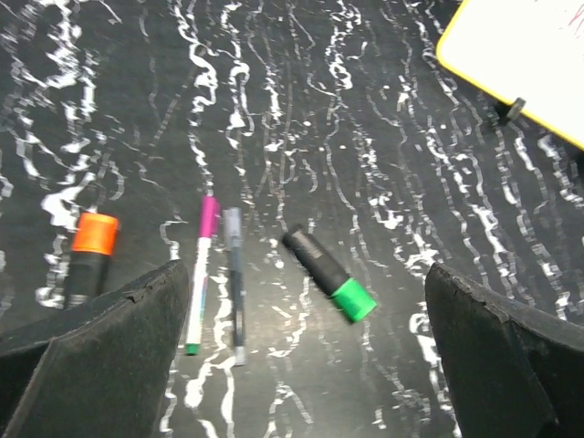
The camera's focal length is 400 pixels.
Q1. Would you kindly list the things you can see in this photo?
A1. There are two black cylinders, one with an orange end and one with a green end, two slim stick-like items, part of a white board with a yellow edge, a dark marbled surface and two dark gripper fingers.

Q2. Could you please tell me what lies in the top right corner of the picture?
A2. It is a white board-like object with a yellow edge, only partly in view.

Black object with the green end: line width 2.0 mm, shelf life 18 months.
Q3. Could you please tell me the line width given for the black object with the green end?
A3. The line width given is 2.0 mm.

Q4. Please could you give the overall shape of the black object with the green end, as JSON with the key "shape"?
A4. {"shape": "cylinder"}

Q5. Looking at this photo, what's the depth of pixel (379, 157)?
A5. 45.8cm

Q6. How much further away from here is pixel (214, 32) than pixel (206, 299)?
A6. 13.0cm

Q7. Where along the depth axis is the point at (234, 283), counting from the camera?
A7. 35.5cm

